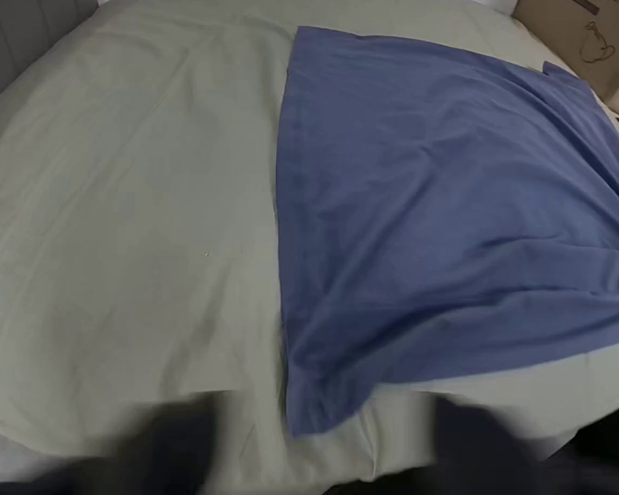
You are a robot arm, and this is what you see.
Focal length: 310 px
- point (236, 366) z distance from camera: 17 cm
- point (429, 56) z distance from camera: 38 cm
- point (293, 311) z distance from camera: 19 cm
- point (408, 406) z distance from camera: 17 cm
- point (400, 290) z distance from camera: 20 cm
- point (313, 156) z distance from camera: 26 cm
